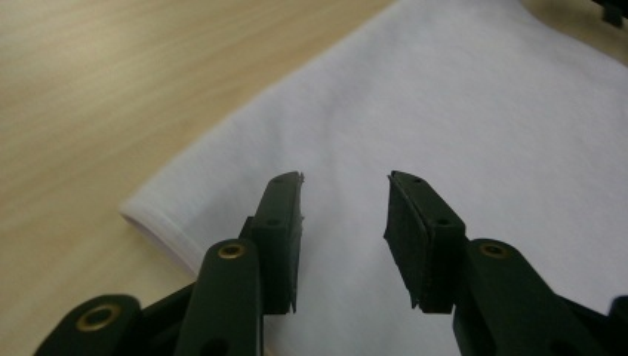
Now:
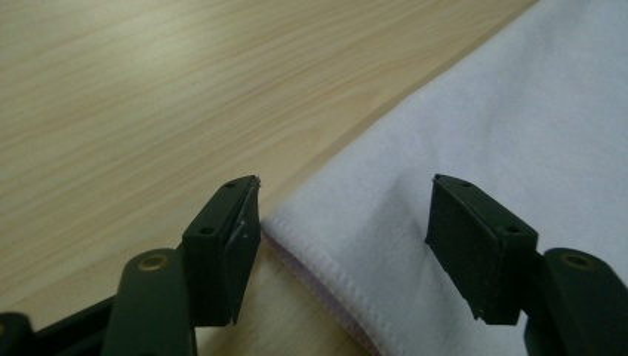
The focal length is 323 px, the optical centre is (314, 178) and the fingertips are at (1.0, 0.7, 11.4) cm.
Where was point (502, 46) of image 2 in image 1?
[347, 46]
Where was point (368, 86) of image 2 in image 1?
[233, 84]
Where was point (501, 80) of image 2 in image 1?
[344, 73]
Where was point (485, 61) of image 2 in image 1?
[329, 58]
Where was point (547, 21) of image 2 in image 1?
[392, 22]
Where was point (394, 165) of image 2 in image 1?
[238, 147]
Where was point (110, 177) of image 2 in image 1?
out of view
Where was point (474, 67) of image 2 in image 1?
[319, 63]
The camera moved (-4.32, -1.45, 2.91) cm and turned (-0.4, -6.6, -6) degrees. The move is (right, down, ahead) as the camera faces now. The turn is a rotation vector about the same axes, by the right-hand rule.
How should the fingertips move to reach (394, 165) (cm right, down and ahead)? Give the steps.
In image 1: (238, 147)
Lens distortion: small
Without the rotation = (238, 147) rotated by (0.4, 6.6, 6) degrees = (280, 140)
Parallax in x = 280 − 394 = -114 px
Pixels from centre = 280 − 314 = -34 px
Depth = (focal length × move right − pixels from centre × move ahead) / parallax = (323 × (-4.32) − (-34) × 2.91) / (-114) = (-1395.36 − (-98.94)) / (-114) = -1296.42 / (-114) = 11.4 cm
Right of the camera = (x − centre x) × depth / focal length = (394 − 314) × 11.4 / 323 = 2.8 cm
Down from the camera = (y − centre y) × depth / focal length = (165 − 178) × 11.4 / 323 = -0.5 cm
Offset = (right, down, depth) − fingertips = (2.8, -0.5, 11.4) − (1.0, 0.7, 11.4) = (1.8, -1.2, 0.0) cm
Between the fingers? maybe
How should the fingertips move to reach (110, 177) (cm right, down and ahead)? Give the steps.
In image 1: out of view, so can't triangulate
Estimated depth ≈ 12.2 cm
Right of the camera = (x − centre x) × depth / focal length = (110 − 314) × 12.2 / 323 = -7.7 cm
Down from the camera = (y − centre y) × depth / focal length = (177 − 178) × 12.2 / 323 = 0.0 cm
Offset = (right, down, depth) − fingertips = (-7.7, 0.0, 12.2) − (1.0, 0.7, 11.4) = (-8.7, -0.7, 0.8) cm
Between the fingers? no
